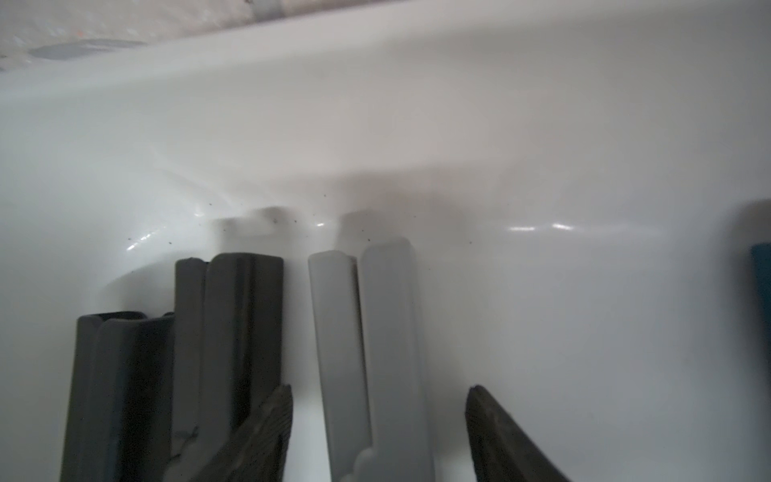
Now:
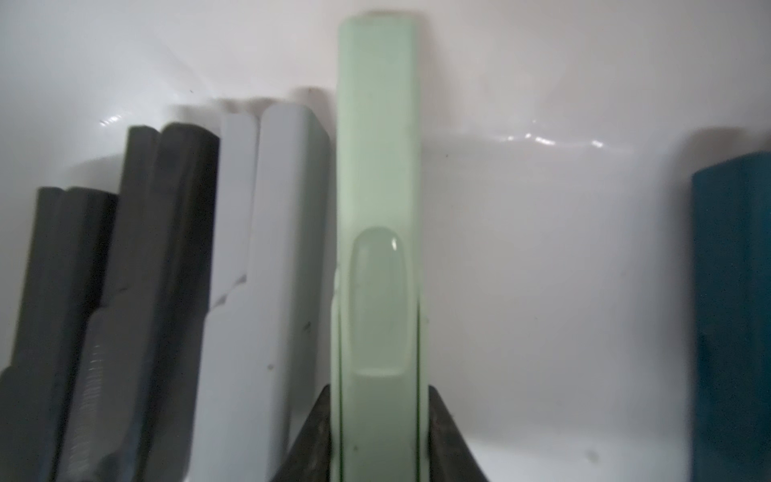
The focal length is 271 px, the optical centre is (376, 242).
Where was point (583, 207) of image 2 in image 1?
[627, 287]
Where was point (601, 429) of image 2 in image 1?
out of view
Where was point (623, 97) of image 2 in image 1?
[661, 186]
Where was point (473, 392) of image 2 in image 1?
out of view
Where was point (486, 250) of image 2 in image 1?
[524, 340]
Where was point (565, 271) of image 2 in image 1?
[616, 360]
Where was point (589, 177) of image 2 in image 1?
[629, 255]
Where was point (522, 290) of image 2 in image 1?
[570, 384]
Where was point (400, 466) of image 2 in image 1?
out of view
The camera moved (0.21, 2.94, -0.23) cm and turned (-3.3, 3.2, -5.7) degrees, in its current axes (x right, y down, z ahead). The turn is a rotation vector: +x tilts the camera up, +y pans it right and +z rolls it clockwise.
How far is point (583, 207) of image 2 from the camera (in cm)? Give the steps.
In image 1: (627, 287)
Lens distortion: small
With the camera's turn undone = (627, 287) rotated by (3.3, -3.2, 5.7) degrees = (593, 292)
Shift in y = 292 - 207 = 85 px
Pixels from centre = 292 - 242 = 50 px
Depth = (focal length × move down - pixels from centre × move ahead) / shift = (271 × 2.94 - 50 × (-0.23)) / 85 = (796.74 - (-11.5)) / 85 = 808.24 / 85 = 9.5 cm
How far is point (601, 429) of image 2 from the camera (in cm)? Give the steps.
In image 1: out of view, so can't triangulate
Depth ≈ 9.6 cm
